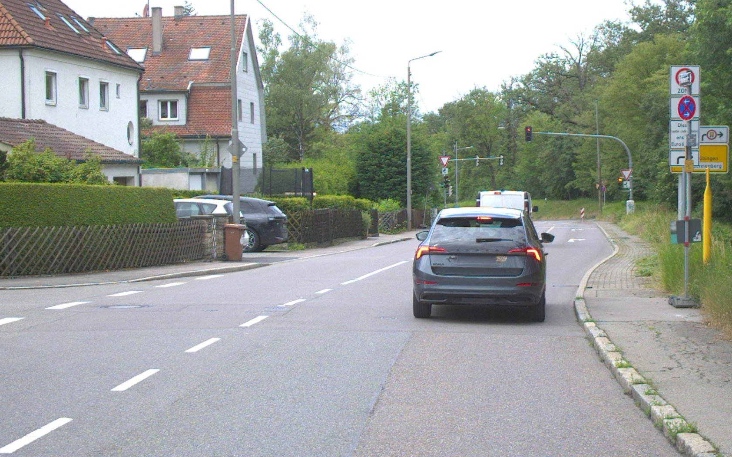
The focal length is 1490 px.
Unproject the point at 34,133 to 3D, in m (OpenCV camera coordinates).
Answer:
(-9.44, -2.67, 42.47)

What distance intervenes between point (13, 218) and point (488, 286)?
13149mm

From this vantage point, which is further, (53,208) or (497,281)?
(53,208)

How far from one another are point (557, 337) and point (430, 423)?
7078 millimetres

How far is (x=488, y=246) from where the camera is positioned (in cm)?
1816

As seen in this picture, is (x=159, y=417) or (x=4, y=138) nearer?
(x=159, y=417)

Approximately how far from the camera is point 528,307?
1816 cm

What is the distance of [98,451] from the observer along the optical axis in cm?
907

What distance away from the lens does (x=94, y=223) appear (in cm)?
3032

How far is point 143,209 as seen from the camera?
107ft

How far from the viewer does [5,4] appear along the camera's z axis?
5315 cm

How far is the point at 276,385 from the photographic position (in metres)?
12.5

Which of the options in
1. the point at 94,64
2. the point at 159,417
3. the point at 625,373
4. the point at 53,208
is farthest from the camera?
the point at 94,64

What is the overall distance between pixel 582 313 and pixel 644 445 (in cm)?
1124

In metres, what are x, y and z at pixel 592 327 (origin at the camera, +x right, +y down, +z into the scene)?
(2.81, 1.23, 18.44)

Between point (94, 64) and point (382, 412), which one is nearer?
point (382, 412)

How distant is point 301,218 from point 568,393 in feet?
118

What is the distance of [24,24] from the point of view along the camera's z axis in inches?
2063

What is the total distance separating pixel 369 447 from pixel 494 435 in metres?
0.99

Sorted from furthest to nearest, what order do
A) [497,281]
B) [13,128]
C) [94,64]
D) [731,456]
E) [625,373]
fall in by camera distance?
[94,64] → [13,128] → [497,281] → [625,373] → [731,456]

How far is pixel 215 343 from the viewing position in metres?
15.8

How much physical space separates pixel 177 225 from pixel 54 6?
26601 mm

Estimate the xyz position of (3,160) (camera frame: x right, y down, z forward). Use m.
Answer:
(-8.75, -1.62, 35.99)
